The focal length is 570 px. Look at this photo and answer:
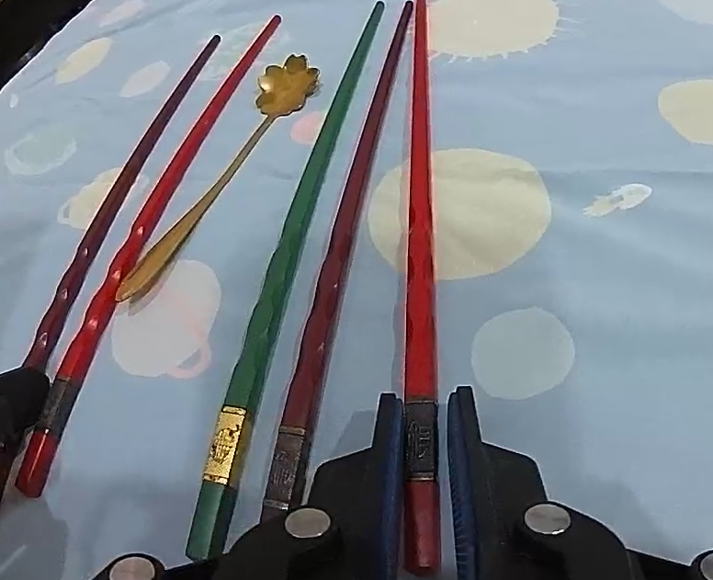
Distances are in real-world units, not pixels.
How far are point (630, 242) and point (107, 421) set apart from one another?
0.155 meters

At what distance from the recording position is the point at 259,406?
0.142 m

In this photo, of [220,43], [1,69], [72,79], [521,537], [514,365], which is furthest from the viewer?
[1,69]

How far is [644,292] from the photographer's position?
129mm

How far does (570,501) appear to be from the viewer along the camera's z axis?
108 millimetres

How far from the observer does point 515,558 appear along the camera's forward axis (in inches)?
2.84

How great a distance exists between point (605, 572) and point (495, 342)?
0.075 metres

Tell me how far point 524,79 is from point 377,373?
0.392ft

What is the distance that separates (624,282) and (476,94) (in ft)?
0.299

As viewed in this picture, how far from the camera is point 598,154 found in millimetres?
158

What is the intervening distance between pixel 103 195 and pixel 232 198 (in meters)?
0.070

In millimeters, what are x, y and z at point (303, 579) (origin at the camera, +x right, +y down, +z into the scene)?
(-8, 40, 73)

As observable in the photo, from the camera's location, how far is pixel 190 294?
0.172 meters

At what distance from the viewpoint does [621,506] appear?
10.4 cm

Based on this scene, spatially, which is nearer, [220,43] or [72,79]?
[220,43]

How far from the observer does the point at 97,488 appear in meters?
0.142

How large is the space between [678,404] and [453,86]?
135mm

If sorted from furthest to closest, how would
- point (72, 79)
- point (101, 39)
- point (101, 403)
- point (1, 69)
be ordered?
point (1, 69), point (101, 39), point (72, 79), point (101, 403)

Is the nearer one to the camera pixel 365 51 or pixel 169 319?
pixel 169 319

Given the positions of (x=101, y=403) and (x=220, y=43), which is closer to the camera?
(x=101, y=403)

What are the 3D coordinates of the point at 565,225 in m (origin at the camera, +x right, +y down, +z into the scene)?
(0.057, -0.017, 0.147)

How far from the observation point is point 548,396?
123mm

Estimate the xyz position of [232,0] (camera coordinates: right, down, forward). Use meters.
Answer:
(-0.078, -0.168, 0.300)
